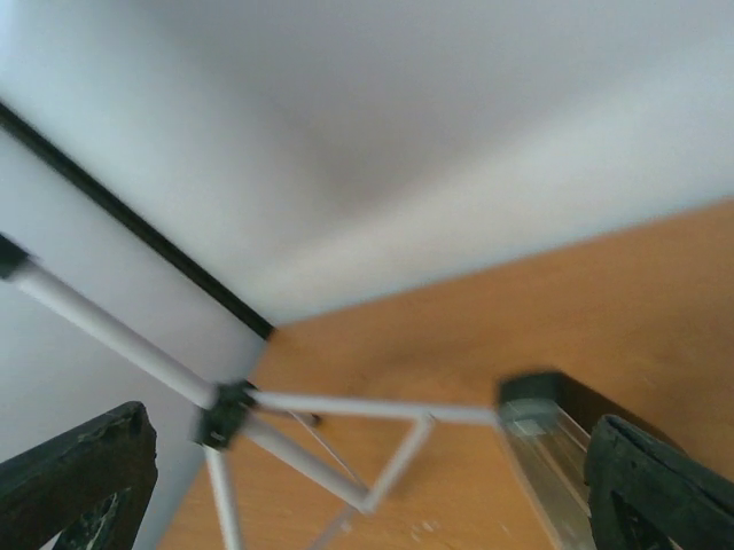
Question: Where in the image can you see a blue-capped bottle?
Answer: This photo doesn't show any blue-capped bottle.

Question: The hub is how far from the camera?
Answer: About 357 mm

